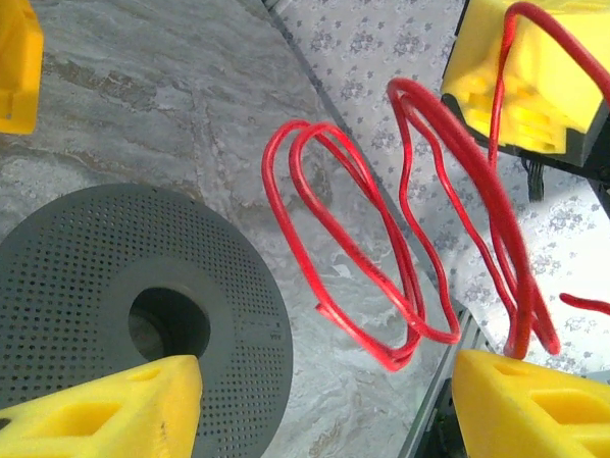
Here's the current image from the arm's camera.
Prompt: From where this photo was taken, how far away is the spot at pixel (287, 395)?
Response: 0.286 m.

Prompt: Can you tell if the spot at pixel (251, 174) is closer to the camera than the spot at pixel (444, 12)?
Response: Yes.

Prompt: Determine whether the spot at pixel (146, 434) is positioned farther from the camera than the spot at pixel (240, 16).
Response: No.

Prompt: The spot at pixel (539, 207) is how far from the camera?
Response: 0.663 m.

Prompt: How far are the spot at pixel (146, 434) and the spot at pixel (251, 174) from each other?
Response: 0.430 m.

